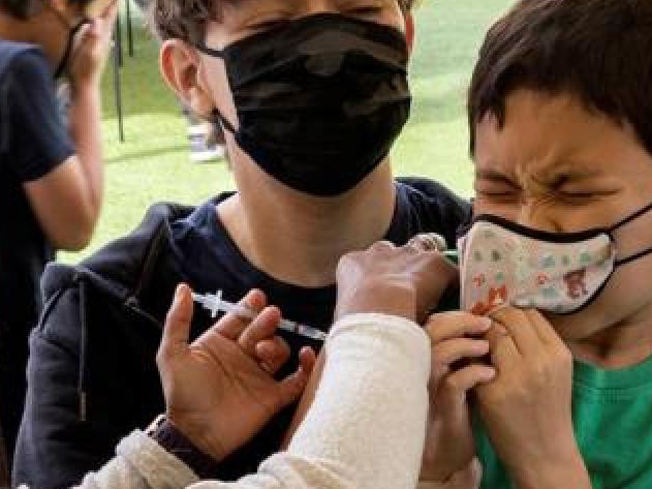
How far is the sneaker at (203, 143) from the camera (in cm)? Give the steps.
Edges: (204, 123), (204, 162)
True size across the line of sight ≈ 20.2 cm
Size in the image = 162 - 123 = 39 px
Focal length ≈ 1330 px
Depth = focal length * true size / size in the image = 1330 * 20.2 / 39 = 688.9 cm
